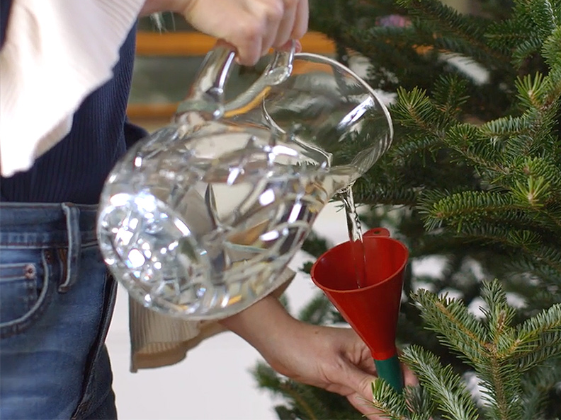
What distance is the glass pitcher at (236, 182) from the camera at? I need it in centimetres. Use a full sentence. Looking through the camera, the glass pitcher at (236, 182) is about 78.0 centimetres away.
What distance is the red plastic funnel at (373, 289) from the camera at? I need it in centimetres. Use a full sentence. Looking through the camera, the red plastic funnel at (373, 289) is about 86.2 centimetres away.
What distance is the denim belt loop at (71, 246) from the camera at? I need it in centimetres. Use a full sentence. Looking through the camera, the denim belt loop at (71, 246) is about 85.2 centimetres away.
What distance is the point at (395, 186) from the camera at? I need it in centimetres. Use a full sentence. Looking through the camera, the point at (395, 186) is about 98.8 centimetres away.
What distance is the point at (55, 180) from the camera at? I need it in centimetres. Use a full sentence. Looking through the camera, the point at (55, 180) is about 86.5 centimetres away.
What distance is the point at (146, 236) from the camera at? I need it in centimetres. Use a full sentence. Looking through the camera, the point at (146, 236) is about 76.7 centimetres away.
Looking at this photo, what's the depth of the point at (19, 187)? I need it in centimetres. Use a full sentence. The point at (19, 187) has a depth from the camera of 84.4 centimetres.
Q: distance between the glass pitcher at (236, 182) and the point at (19, 187)? I need it in centimetres. Use a full sentence. The distance from the glass pitcher at (236, 182) to the point at (19, 187) is 18.1 centimetres.
